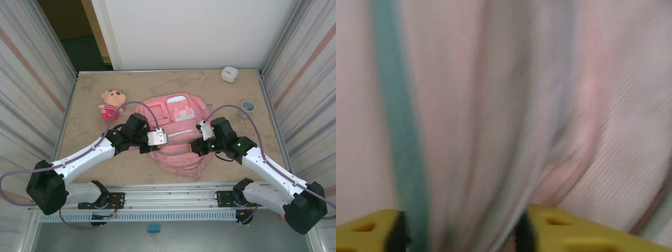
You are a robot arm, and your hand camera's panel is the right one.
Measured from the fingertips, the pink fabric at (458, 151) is 3cm away.
